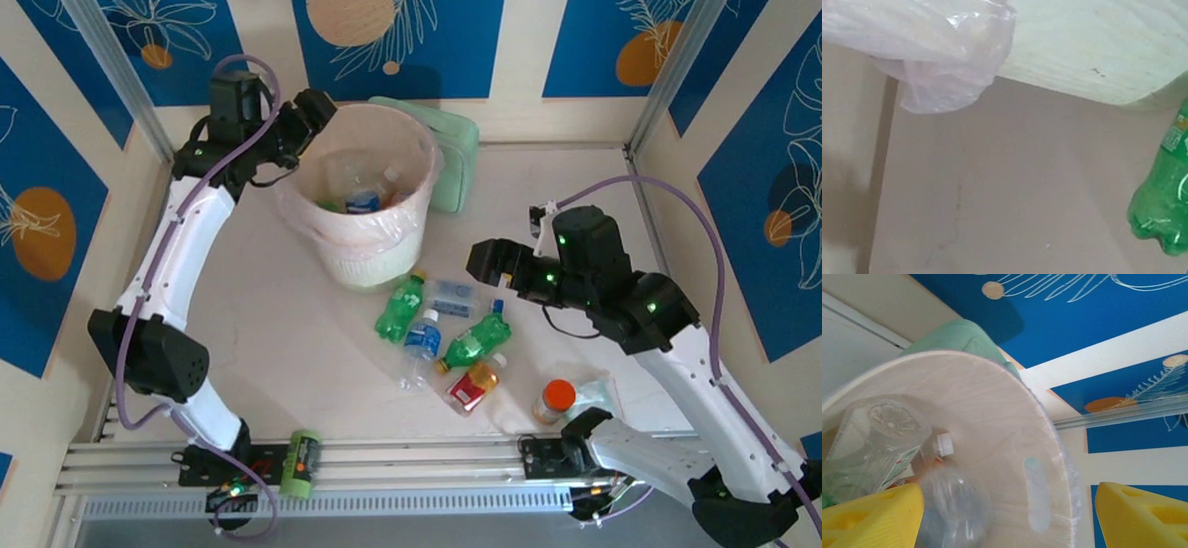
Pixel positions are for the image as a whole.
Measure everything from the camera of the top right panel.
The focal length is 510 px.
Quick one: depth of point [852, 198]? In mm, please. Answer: Looks like 848 mm.
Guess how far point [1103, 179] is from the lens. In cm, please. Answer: Depth: 47.4 cm.
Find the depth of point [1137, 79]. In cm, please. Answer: It's 36.2 cm away.
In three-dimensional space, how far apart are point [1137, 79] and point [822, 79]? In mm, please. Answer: Close to 591 mm.
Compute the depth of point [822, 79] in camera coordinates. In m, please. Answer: 0.821 m.
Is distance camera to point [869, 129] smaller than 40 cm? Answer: Nope.
